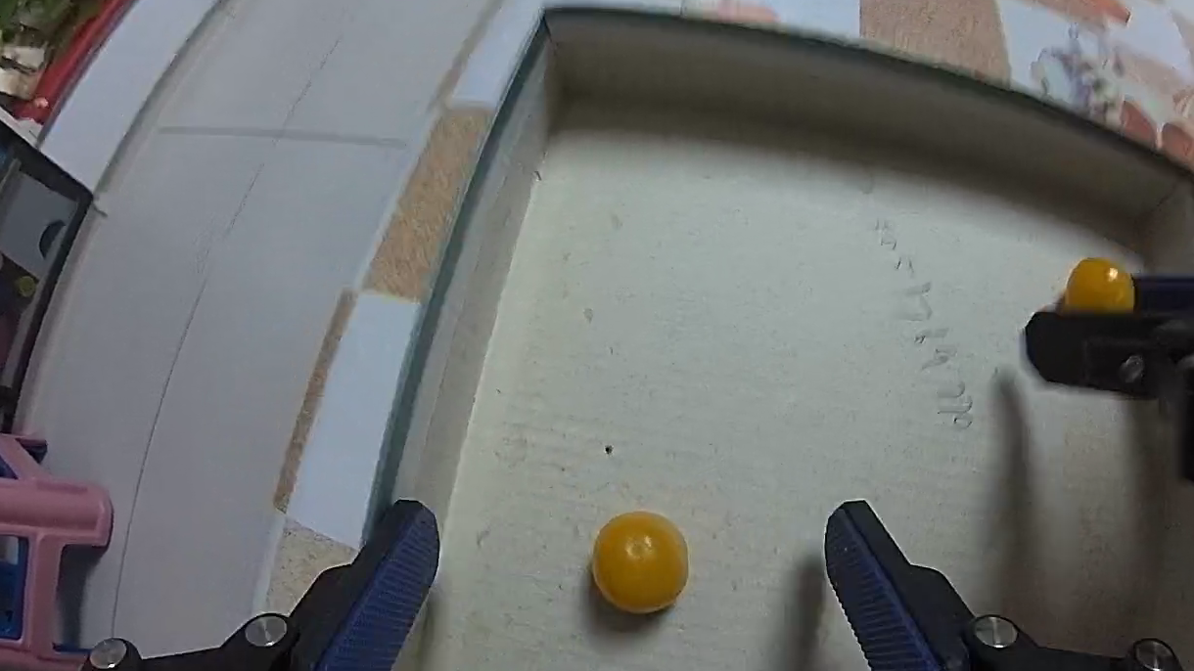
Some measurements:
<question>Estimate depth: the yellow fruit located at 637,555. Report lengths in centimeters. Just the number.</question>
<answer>11.2</answer>
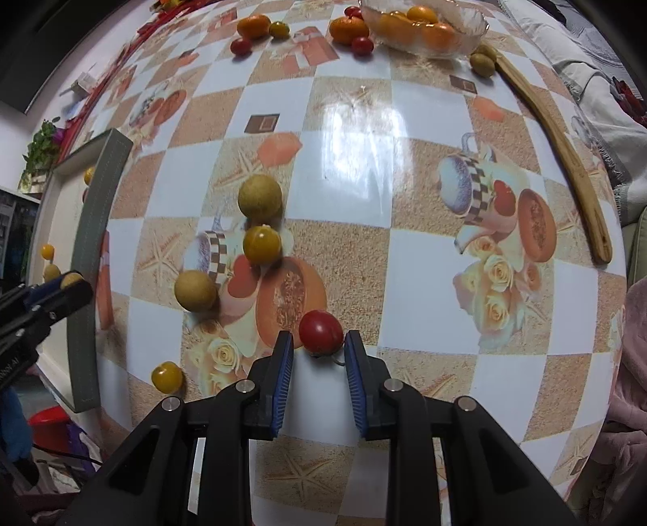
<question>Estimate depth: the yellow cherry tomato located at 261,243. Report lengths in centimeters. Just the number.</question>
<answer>12.8</answer>
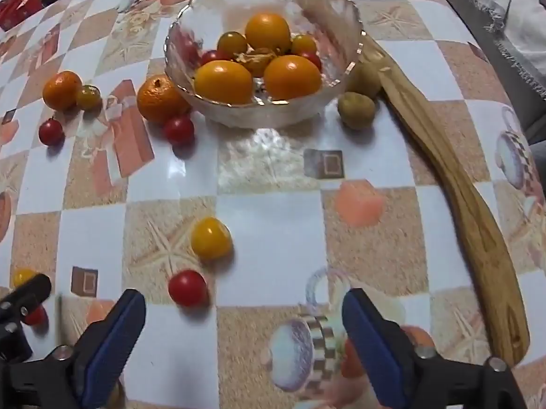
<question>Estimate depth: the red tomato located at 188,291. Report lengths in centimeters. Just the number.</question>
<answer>14.6</answer>
